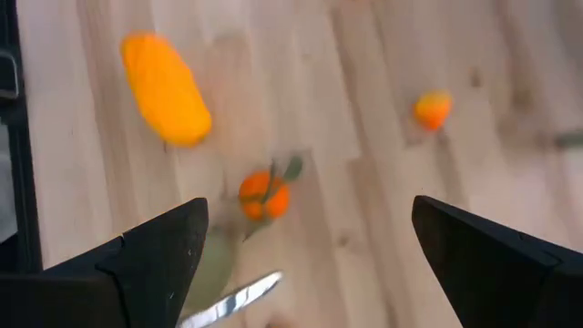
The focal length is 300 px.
left/right distance from the fingertips to the knife
In inches, please. Return JSON. Use signs: + is left. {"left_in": 2.0}
Right or left: which way to slide the gripper toward the small orange fruit at (x=270, y=210)? Return JSON. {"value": "left"}
Would a 2 inches advance of the TCP along its approach vector fall short of the knife? Return JSON. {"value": true}
Give the horizontal offset in the image from the fingertips to the leaf at (x=292, y=173). In inches, please. Return JSON. Use signs: + is left. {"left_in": 0.3}
